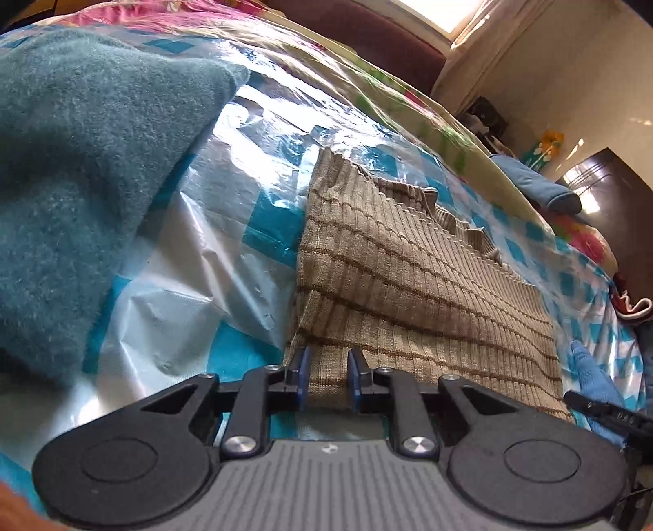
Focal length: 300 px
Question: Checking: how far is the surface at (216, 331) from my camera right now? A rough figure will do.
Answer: 14 centimeters

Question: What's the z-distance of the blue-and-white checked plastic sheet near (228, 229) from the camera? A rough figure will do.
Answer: 18 centimeters

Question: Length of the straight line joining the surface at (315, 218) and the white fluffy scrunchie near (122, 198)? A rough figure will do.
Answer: No white fluffy scrunchie visible

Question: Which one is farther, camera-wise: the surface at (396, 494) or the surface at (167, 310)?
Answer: The surface at (167, 310)

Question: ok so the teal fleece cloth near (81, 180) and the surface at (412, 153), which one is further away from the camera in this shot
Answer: The surface at (412, 153)

